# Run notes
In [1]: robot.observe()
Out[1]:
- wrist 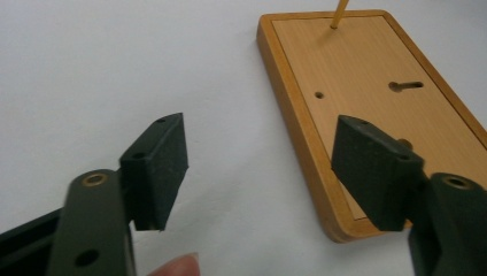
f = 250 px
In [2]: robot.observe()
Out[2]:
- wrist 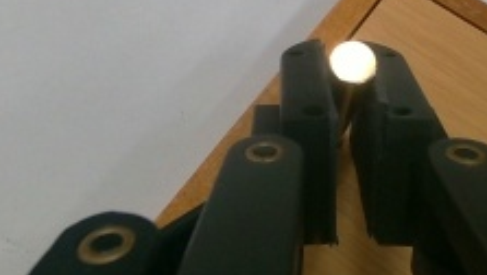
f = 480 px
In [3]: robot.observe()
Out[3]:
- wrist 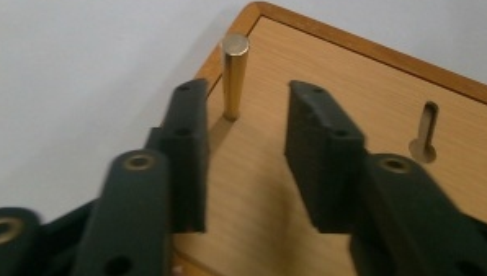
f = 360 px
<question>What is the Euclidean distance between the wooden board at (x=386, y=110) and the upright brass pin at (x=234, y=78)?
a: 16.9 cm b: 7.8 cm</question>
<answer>b: 7.8 cm</answer>
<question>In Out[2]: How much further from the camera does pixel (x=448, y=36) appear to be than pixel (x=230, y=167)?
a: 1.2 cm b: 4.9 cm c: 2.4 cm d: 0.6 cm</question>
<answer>b: 4.9 cm</answer>
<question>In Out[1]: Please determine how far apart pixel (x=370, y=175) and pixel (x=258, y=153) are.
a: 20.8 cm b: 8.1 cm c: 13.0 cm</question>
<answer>b: 8.1 cm</answer>
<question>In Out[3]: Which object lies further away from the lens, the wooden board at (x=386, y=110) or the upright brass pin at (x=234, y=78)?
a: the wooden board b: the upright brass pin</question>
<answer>a: the wooden board</answer>
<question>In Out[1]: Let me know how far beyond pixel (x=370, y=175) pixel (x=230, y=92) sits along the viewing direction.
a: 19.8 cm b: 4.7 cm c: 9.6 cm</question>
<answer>c: 9.6 cm</answer>
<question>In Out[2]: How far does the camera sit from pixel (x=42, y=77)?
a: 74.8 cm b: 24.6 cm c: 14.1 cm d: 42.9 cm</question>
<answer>c: 14.1 cm</answer>
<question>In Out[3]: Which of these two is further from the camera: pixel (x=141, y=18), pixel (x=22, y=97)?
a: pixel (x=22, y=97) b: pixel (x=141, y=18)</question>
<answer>b: pixel (x=141, y=18)</answer>
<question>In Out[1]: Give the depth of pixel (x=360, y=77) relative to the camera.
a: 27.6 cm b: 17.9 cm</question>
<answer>b: 17.9 cm</answer>
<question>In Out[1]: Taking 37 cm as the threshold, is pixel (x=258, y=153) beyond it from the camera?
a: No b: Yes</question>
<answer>a: No</answer>
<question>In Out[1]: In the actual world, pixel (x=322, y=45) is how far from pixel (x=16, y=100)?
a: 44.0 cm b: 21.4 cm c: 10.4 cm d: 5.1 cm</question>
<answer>b: 21.4 cm</answer>
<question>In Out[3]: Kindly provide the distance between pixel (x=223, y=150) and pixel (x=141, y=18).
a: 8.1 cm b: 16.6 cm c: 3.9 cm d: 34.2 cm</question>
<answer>a: 8.1 cm</answer>
